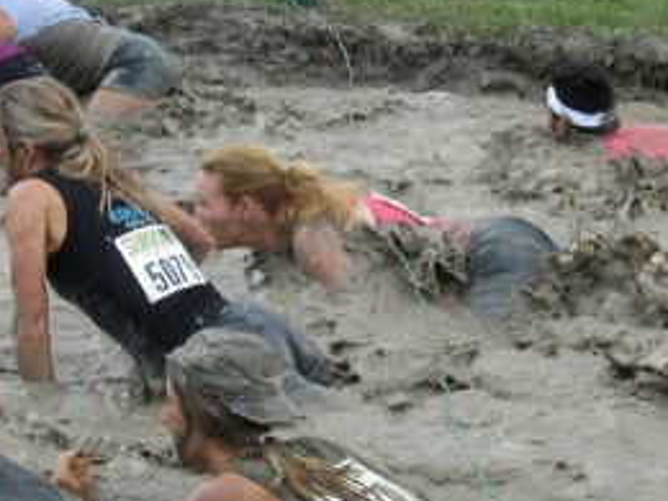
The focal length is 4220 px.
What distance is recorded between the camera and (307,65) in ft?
76.7

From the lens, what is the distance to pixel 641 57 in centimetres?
2318

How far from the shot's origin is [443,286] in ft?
52.2

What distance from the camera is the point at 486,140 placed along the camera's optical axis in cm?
2087

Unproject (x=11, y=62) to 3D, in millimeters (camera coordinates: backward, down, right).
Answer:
(-19341, -857, -1471)

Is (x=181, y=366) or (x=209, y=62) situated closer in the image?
(x=181, y=366)

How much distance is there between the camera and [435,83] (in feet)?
75.8

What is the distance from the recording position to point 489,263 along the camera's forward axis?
15.9 meters

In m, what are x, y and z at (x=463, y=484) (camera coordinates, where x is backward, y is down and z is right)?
(-12.73, 0.71, 0.39)

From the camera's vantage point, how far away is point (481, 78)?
905 inches

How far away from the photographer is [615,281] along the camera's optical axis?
16.1 m

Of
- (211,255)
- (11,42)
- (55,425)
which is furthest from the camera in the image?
(11,42)

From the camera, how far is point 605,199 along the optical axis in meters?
19.1

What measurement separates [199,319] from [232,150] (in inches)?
50.5

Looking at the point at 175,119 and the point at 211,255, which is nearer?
the point at 211,255

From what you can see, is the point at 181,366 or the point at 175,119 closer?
the point at 181,366

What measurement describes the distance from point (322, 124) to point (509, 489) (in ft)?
28.8

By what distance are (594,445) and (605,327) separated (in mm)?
2186

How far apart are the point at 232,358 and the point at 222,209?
4123mm

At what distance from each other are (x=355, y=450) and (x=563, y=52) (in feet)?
34.7

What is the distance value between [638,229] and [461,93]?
4.64 m

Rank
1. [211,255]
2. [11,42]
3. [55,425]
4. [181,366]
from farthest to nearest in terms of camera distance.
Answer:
[11,42] → [211,255] → [55,425] → [181,366]

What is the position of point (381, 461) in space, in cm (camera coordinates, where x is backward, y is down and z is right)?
(-1297, 65, 15)
